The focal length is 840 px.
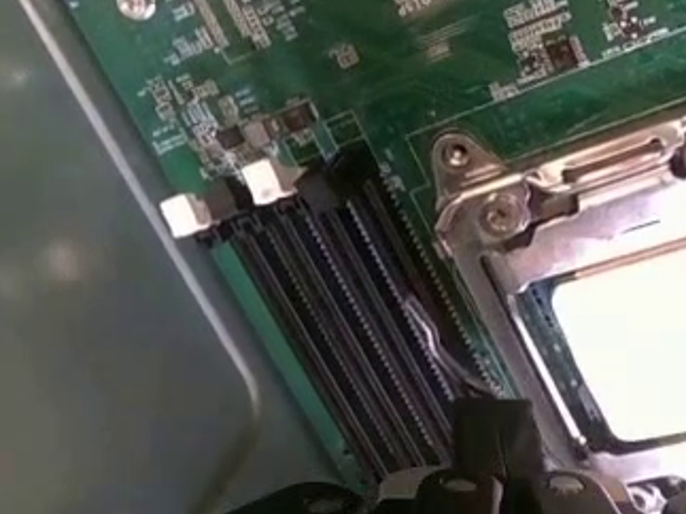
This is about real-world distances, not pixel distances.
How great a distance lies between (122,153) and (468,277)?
0.08 metres

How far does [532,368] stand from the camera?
0.17 m

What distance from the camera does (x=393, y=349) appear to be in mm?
180

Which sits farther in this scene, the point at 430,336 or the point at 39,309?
the point at 430,336

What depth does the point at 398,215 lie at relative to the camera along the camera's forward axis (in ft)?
0.55

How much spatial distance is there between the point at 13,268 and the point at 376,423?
3.32 inches

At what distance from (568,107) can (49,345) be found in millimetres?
100

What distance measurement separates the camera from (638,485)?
0.17 metres

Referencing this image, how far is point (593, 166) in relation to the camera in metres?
0.14

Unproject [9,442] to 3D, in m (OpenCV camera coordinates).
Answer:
(-0.053, 0.029, 0.140)

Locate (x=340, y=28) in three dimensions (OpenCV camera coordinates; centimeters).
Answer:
(0.0, -4.2, 15.3)

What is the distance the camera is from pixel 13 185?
154 mm

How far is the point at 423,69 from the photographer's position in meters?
0.15

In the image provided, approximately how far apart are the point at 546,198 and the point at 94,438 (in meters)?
0.09

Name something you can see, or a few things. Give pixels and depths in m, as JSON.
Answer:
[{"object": "silvery cpu cover", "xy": [636, 179], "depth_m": 0.140}]

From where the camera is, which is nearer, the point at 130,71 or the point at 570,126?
the point at 570,126

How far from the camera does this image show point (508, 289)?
0.16 meters
